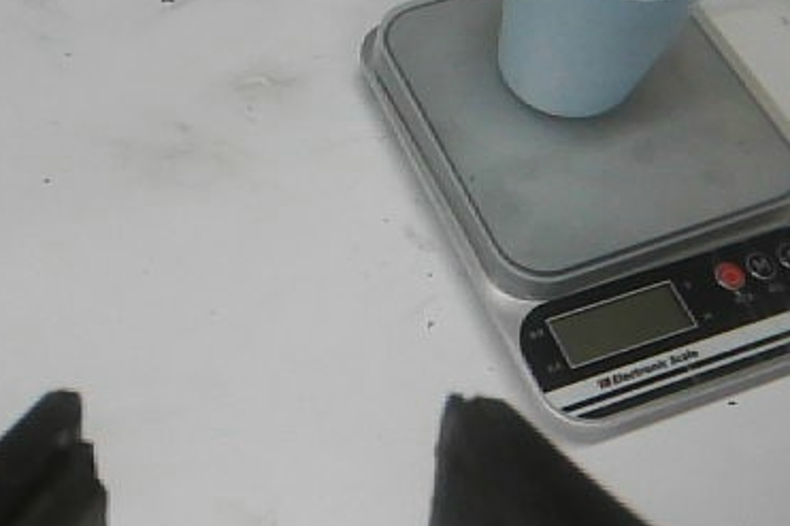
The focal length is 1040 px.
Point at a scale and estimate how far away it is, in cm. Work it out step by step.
Position in the image: (654, 263)
Endpoints: (462, 259), (767, 102)
Size in the image = √((767 − 462)² + (259 − 102)²) = 343 px
True size ≈ 14.6 cm
Depth = focal length × true size / size in the image = 1040 × 14.6 / 343 = 44.3 cm
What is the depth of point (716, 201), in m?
0.41
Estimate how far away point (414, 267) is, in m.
0.43
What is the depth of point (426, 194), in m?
0.45
